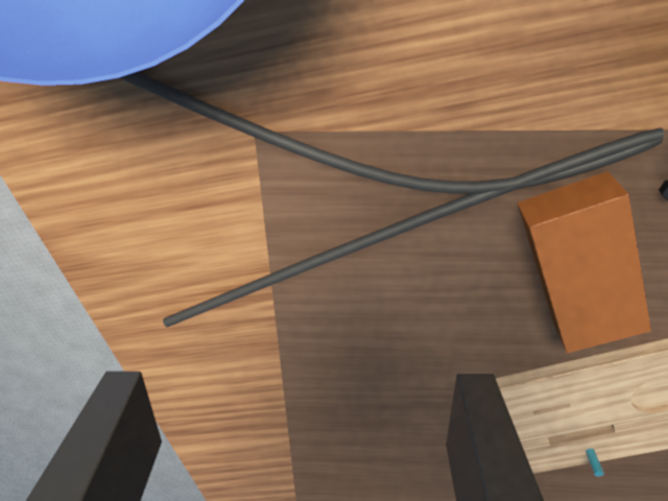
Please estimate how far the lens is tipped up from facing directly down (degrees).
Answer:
35
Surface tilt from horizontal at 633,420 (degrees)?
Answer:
0
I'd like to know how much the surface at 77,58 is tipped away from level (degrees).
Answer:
80
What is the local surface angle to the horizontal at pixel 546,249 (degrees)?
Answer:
0
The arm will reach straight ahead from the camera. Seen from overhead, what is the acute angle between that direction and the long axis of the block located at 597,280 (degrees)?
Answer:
28
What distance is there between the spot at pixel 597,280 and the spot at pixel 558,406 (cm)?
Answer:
12.3
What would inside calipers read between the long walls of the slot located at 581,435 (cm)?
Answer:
1.0
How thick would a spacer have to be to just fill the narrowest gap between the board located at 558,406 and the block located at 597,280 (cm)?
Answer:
3.6
